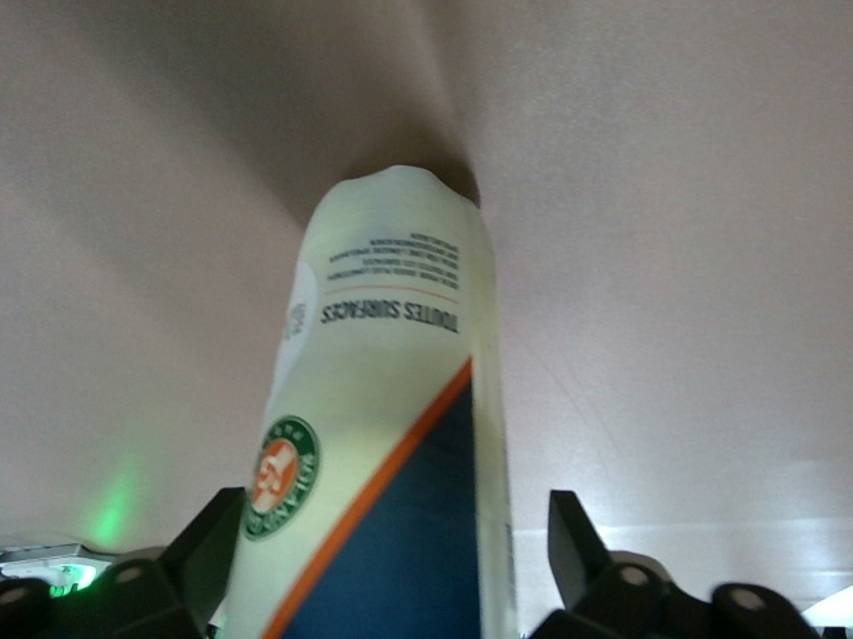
[INFO] gripper tip distance to the can located at (388, 441): 5.8 cm
